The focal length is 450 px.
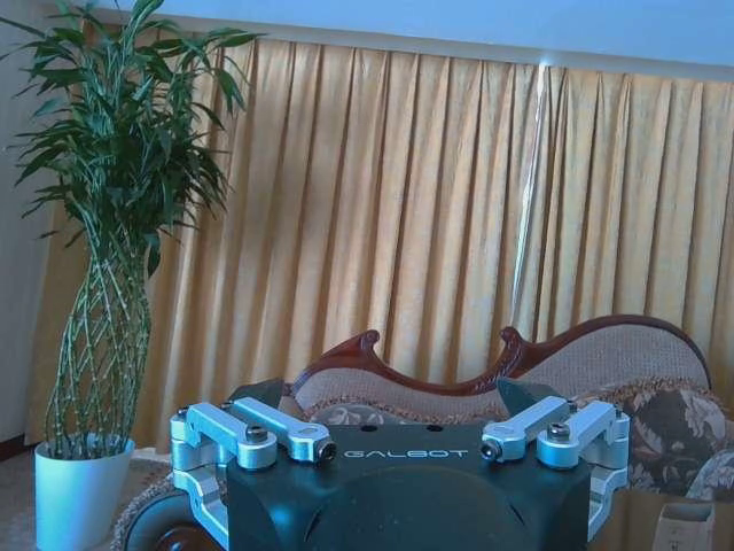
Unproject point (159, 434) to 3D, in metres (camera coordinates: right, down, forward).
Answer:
(-1.092, 0.804, 2.353)

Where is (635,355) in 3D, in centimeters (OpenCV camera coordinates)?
(102.7, 28.5, 172.1)

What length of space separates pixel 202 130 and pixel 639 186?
2.312 meters

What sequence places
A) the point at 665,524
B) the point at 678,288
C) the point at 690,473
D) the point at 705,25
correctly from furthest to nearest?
the point at 678,288 → the point at 705,25 → the point at 690,473 → the point at 665,524

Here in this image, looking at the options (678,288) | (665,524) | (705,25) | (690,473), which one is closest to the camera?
(665,524)

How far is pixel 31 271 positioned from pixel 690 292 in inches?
133.58

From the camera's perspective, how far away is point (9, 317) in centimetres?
220.3

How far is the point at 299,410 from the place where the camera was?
163.1 centimetres

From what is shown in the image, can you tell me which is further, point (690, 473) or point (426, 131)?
point (426, 131)

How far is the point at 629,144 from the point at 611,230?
469mm

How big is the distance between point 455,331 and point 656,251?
1128mm

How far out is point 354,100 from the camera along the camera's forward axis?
239.4 centimetres

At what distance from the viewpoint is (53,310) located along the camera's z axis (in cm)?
237.1

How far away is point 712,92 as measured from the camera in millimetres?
2349

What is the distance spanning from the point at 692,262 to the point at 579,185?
0.697 metres

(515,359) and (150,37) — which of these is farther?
(150,37)

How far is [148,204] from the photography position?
1.695 m

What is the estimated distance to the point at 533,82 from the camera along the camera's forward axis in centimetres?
236.0

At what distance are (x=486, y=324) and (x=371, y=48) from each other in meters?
1.576

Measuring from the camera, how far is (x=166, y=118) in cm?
184.8

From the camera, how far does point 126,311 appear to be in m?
1.671

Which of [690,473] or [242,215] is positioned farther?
[242,215]

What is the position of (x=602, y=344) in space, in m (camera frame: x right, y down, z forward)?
(0.918, 0.250, 1.761)
